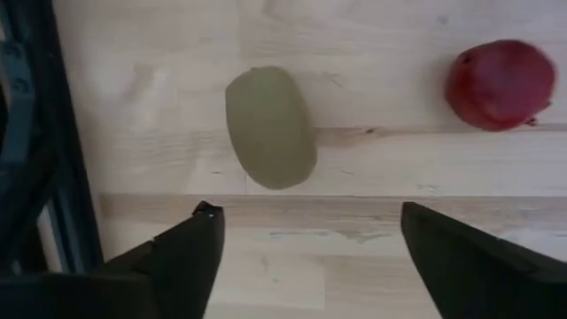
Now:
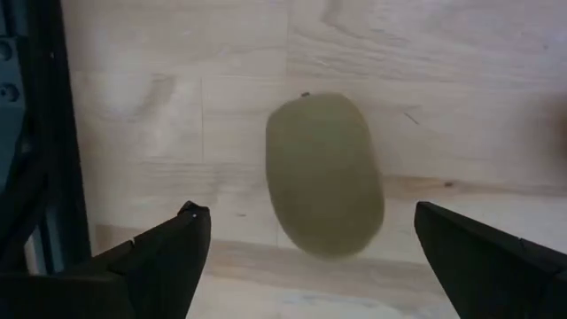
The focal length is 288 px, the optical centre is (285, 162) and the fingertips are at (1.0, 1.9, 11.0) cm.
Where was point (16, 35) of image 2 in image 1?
[22, 40]
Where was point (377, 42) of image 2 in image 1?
[306, 27]
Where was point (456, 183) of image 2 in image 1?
[375, 130]
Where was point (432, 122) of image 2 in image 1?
[352, 85]
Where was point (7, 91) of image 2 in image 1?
[20, 85]
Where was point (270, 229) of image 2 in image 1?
[240, 181]
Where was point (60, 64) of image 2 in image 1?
[57, 61]
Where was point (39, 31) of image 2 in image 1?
[40, 35]
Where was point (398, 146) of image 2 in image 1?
[328, 105]
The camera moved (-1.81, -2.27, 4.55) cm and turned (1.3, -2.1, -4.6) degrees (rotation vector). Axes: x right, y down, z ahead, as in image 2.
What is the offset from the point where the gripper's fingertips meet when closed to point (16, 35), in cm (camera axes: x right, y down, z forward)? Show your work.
In image 1: (22, 40)
Lens distortion: small
With the camera's turn undone = (22, 40) rotated by (-1.3, 2.1, 4.6) degrees = (53, 32)
Shift in x = 53 - 16 = 37 px
Pixels from centre = 53 - 285 = -232 px
Depth = (focal length * move right - pixels from centre * move ahead) / shift = (288 * (-1.81) - (-232) * 4.55) / 37 = (-521.28 - (-1055.6)) / 37 = 534.32 / 37 = 14.4 cm
Right of the camera ≈ -13.6 cm
Down from the camera ≈ -6.4 cm
From the fingertips = (right, down, depth) - fingertips = (-13.6, -6.4, 14.4) - (1.0, 1.9, 11.0) = (-14.6, -8.3, 3.4) cm
Between the fingers? no
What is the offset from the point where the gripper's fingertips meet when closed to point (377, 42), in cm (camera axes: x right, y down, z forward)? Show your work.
In image 1: (306, 27)
Lens distortion: small
With the camera's turn undone = (306, 27) rotated by (-1.3, 2.1, 4.6) degrees = (327, 37)
Shift in x = 327 - 377 = -50 px
Pixels from centre = 327 - 285 = 42 px
Depth = (focal length * move right - pixels from centre * move ahead) / shift = (288 * (-1.81) - 42 * 4.55) / (-50) = (-521.28 - 191.1) / (-50) = -712.38 / (-50) = 14.2 cm
Right of the camera = (x - centre x) * depth / focal length = (377 - 285) * 14.2 / 288 = 4.5 cm
Down from the camera = (y - centre y) * depth / focal length = (42 - 162) * 14.2 / 288 = -5.9 cm
From the fingertips = (right, down, depth) - fingertips = (4.5, -5.9, 14.2) - (1.0, 1.9, 11.0) = (3.5, -7.8, 3.2) cm
Between the fingers? no
